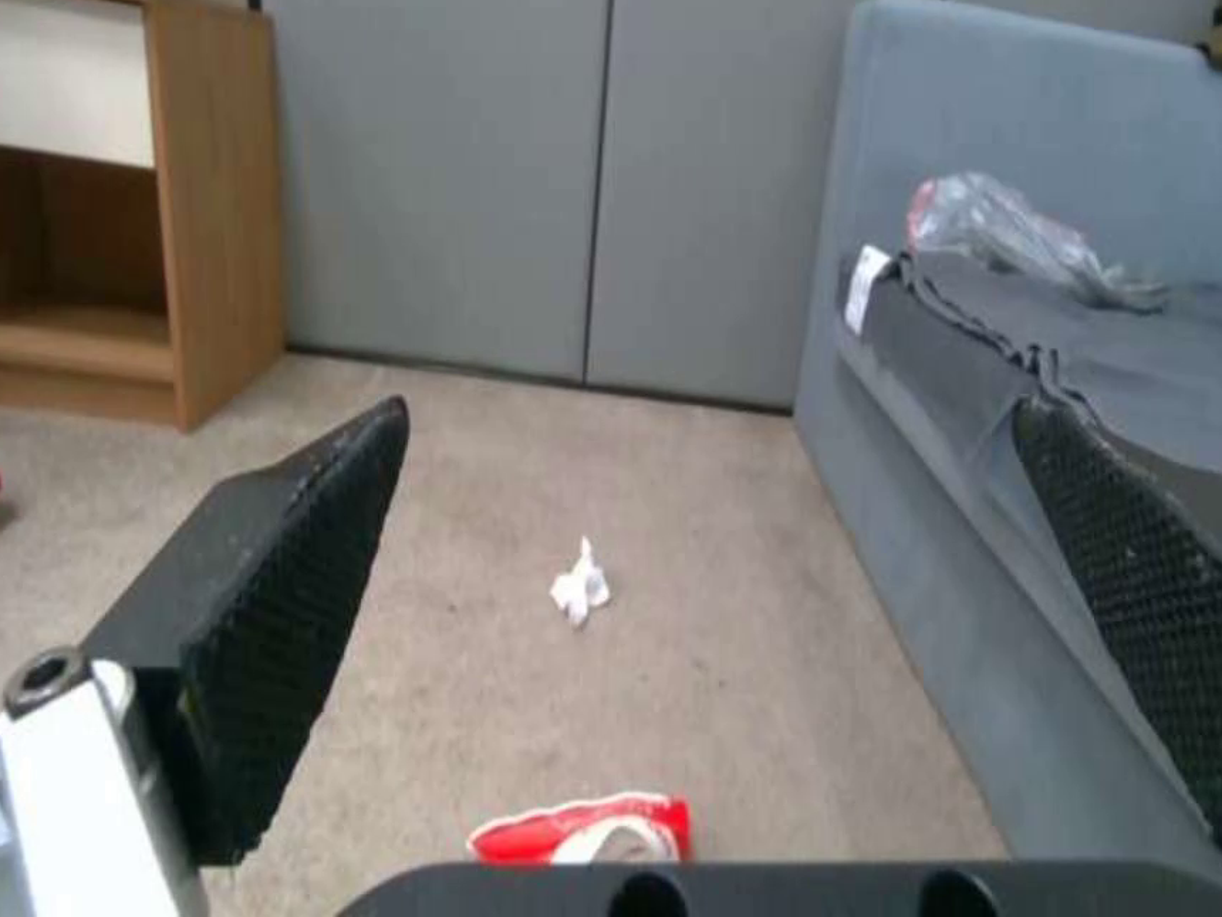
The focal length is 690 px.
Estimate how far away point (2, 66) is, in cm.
87.7
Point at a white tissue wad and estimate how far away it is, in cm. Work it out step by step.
Pixel: (580, 585)
Opposite edges: (556, 603), (598, 566)
Apparent span = sqrt((598 - 556)**2 + (603 - 566)**2) = 56 px
Actual span ~ 6.3 cm
Distance = focal length * actual span / apparent span = 690 * 6.3 / 56 = 77.6 cm
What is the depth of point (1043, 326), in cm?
71.2
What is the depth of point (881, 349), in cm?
87.5
